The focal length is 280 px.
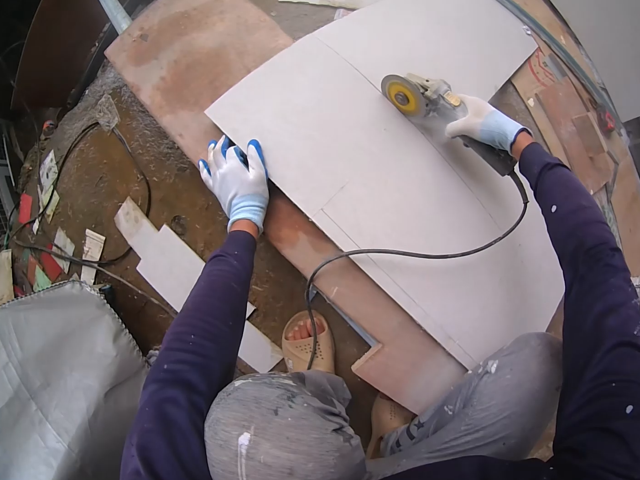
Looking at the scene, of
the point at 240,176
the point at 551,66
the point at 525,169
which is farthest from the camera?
the point at 551,66

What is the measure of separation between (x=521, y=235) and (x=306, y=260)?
1.600 feet

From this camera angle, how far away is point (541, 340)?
0.284 metres

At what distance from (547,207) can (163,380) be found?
1.595 feet

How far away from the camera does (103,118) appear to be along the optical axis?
0.555m

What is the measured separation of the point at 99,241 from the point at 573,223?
96.4cm

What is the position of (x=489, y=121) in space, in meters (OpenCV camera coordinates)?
(0.272, -0.193, 0.363)

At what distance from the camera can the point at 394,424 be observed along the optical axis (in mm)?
558

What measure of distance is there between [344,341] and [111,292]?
62.2cm

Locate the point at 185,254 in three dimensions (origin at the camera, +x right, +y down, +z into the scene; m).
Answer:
(-0.300, 0.033, 0.571)

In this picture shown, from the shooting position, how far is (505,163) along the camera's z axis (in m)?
0.401

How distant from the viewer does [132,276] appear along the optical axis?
59.1 cm

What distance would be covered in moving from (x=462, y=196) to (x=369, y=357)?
1.239 feet

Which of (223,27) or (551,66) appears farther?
(551,66)

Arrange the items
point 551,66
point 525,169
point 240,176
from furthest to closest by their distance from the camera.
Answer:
point 551,66
point 240,176
point 525,169

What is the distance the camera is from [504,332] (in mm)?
515

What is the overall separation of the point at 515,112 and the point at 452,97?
0.386 meters

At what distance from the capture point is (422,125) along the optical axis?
47.6cm

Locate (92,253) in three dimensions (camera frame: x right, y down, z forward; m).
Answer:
(-0.634, 0.042, 0.585)

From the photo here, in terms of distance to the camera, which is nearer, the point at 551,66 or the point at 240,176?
the point at 240,176

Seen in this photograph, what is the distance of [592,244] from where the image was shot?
0.685 feet

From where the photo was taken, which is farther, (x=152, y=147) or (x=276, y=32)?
(x=152, y=147)

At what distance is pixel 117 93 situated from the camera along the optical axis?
541 mm
